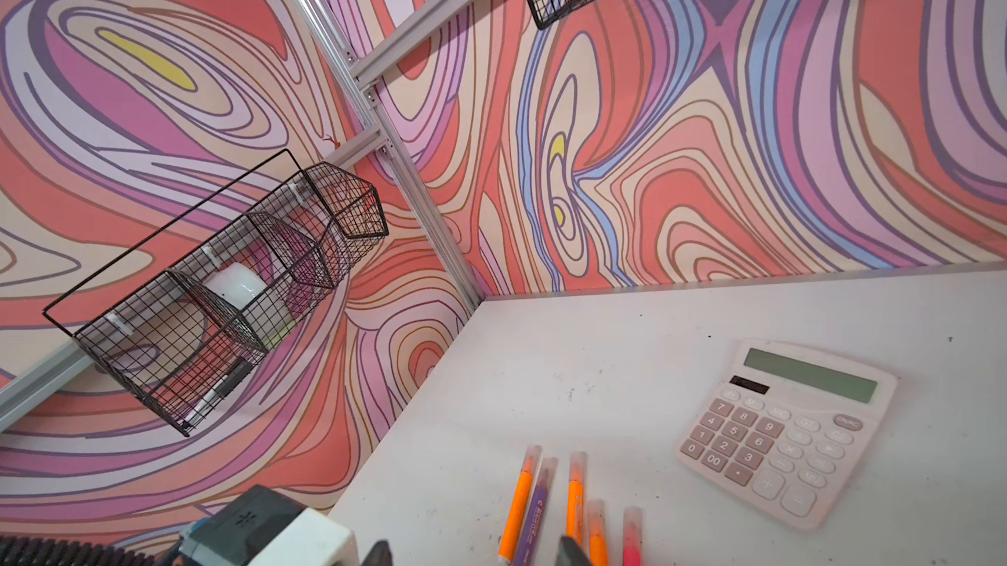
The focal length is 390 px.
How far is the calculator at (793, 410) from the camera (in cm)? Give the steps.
Real size ~ 15.0 cm
Edges: (741, 499), (827, 353)
Apparent size = sqrt((827 - 741)**2 + (499 - 353)**2) = 169 px
Depth = focal length * real size / apparent size = 390 * 15.0 / 169 = 34.6 cm
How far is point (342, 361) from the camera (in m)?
0.697
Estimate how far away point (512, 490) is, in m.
0.471
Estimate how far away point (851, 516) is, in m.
0.301
